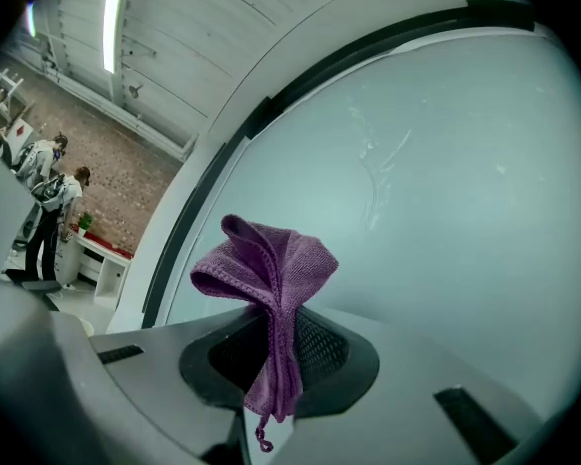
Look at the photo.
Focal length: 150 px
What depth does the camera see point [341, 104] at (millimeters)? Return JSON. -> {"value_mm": 316}
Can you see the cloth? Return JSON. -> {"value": true}
